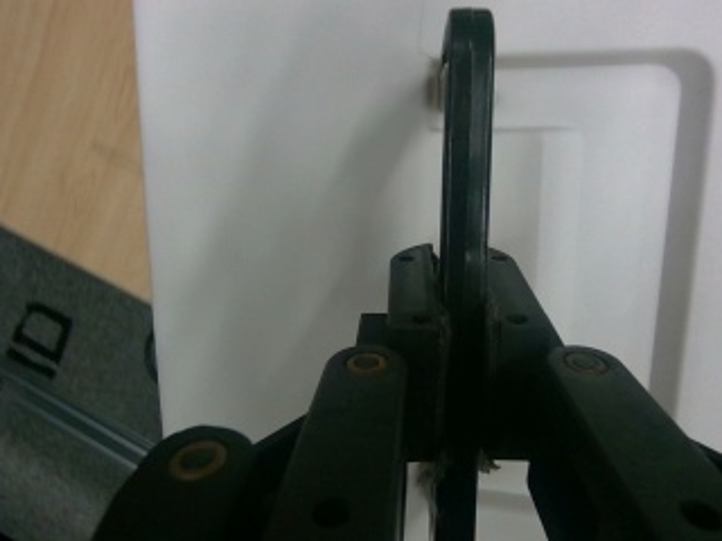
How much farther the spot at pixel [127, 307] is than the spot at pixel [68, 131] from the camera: 786mm.
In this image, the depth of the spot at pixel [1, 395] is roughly 1234mm.
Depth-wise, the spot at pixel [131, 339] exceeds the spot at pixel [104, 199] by 792mm.
